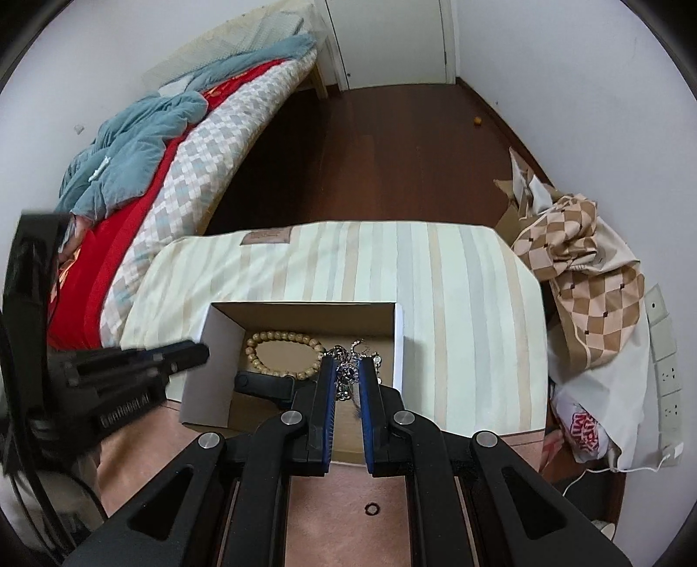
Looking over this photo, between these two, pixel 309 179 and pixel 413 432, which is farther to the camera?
pixel 309 179

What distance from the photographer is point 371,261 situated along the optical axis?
0.982ft

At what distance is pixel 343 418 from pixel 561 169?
1.08 m

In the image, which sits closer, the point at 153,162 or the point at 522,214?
the point at 153,162

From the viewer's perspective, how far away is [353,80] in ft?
5.23

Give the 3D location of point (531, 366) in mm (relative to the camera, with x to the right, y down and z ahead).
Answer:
(177, 68, 208)

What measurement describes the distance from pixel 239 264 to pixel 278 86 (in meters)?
0.98

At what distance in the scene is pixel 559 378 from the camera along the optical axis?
0.48 m

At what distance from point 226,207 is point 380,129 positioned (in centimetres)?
90.2

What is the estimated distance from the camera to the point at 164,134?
1.676ft

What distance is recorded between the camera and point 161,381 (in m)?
0.11

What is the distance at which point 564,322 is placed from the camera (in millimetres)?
399

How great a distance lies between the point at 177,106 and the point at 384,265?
89.2 cm

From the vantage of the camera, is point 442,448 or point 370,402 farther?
point 370,402

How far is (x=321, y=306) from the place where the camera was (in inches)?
8.39

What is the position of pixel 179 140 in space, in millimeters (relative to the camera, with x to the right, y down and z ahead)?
(-484, -447, 564)

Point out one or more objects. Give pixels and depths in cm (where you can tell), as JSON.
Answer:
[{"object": "silver chain", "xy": [347, 378]}, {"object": "wooden bead bracelet", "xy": [279, 338]}, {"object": "open cardboard box", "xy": [217, 344], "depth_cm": 23.7}]

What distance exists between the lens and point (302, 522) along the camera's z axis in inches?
7.16
